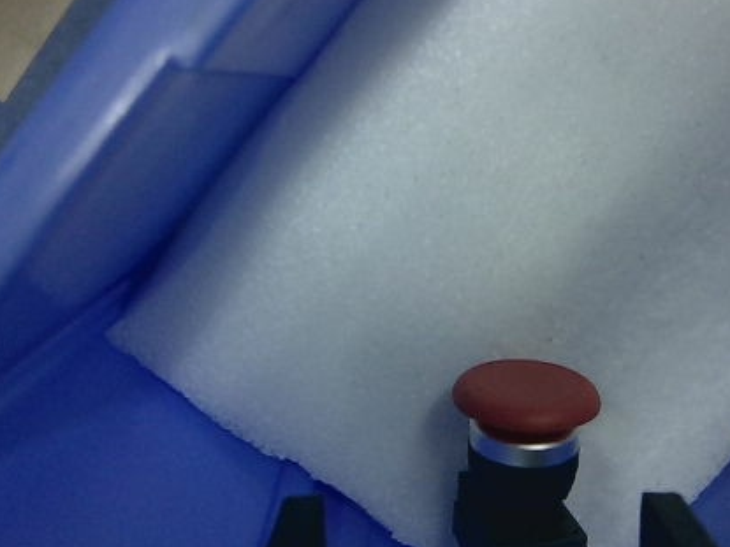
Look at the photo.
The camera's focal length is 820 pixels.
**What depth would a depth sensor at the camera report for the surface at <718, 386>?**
23 cm.

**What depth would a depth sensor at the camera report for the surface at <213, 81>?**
14 cm.

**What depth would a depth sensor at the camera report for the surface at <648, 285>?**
23 cm.

